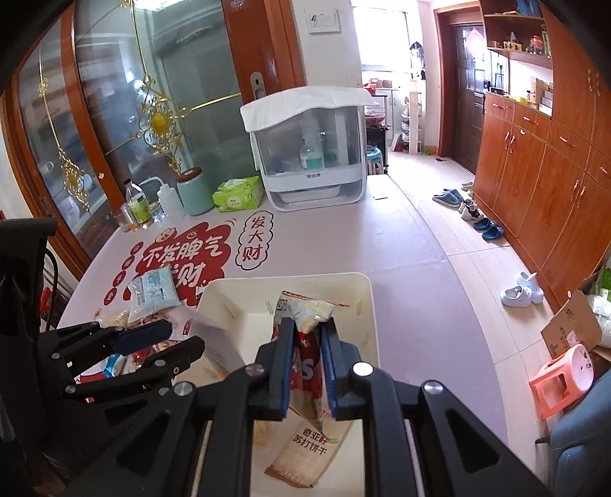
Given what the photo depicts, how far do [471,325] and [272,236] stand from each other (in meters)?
0.447

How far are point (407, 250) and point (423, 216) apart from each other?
1.425 metres

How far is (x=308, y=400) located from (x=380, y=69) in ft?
10.916

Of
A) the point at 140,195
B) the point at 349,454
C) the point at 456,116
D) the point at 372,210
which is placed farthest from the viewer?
the point at 456,116

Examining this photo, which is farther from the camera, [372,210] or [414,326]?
[372,210]

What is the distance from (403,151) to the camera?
8.672ft

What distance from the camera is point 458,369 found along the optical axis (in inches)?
10.17

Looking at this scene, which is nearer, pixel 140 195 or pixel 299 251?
pixel 299 251

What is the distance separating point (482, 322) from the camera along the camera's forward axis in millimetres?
955

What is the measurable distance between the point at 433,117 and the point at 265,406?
3.329m

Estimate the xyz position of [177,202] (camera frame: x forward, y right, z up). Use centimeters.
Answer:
(66.0, -41.9, 19.6)

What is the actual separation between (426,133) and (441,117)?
0.347 metres

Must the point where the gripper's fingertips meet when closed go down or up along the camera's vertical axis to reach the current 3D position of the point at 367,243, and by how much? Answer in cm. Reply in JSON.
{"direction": "up", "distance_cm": 7.7}

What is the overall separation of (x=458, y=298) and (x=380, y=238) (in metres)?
0.204

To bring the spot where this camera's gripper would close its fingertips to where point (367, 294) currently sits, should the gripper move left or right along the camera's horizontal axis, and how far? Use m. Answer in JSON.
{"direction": "right", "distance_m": 0.079}

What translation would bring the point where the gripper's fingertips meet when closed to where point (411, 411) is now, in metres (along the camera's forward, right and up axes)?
(-0.069, 0.034, -0.013)

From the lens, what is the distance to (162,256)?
550mm

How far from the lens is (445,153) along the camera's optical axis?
242.8 cm

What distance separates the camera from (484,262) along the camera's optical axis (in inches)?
48.04

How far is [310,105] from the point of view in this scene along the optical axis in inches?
15.55

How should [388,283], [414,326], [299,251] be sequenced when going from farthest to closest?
[299,251]
[388,283]
[414,326]

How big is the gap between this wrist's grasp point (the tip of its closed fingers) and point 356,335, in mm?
220

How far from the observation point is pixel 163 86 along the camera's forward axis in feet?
1.507

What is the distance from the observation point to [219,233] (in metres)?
0.575

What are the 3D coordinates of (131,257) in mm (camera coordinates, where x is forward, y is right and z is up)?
(581, -544, 19)

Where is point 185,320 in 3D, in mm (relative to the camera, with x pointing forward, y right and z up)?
(394, -230, -108)

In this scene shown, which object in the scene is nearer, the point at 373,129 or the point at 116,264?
the point at 116,264
